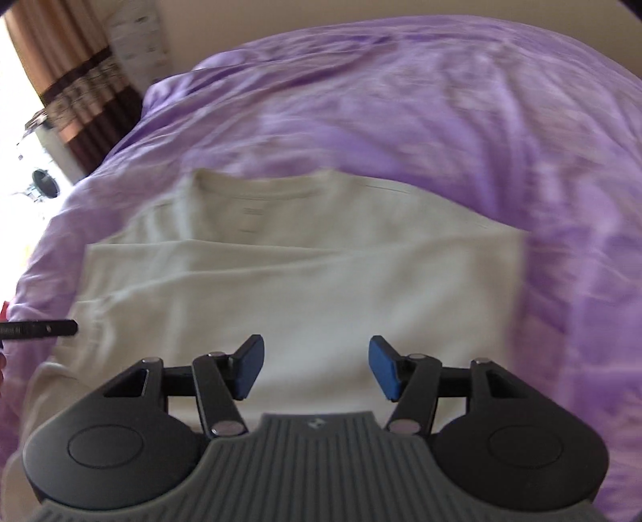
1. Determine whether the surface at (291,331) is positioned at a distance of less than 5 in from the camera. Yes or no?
no
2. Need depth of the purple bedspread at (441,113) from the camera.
about 12.6 in
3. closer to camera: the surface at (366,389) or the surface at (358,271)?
the surface at (366,389)
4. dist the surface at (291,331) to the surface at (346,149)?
about 8.4 in
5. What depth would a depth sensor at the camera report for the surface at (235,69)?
about 22.9 in
